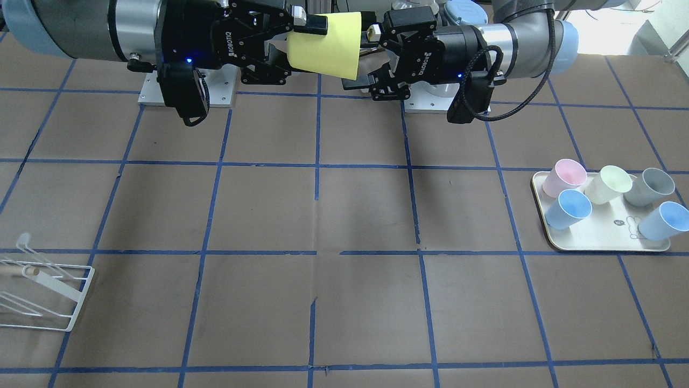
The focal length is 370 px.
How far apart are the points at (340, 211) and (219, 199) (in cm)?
29.6
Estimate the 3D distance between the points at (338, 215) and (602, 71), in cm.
100.1
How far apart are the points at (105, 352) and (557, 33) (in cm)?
94.0
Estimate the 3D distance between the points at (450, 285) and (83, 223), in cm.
84.5
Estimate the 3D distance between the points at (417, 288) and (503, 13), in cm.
55.0
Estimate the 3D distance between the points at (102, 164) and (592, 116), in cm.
135.3
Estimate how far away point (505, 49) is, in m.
0.495
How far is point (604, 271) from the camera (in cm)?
86.5
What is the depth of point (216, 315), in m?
0.773
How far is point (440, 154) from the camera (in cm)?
100.6
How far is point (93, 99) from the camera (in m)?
1.044
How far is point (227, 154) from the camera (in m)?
0.977
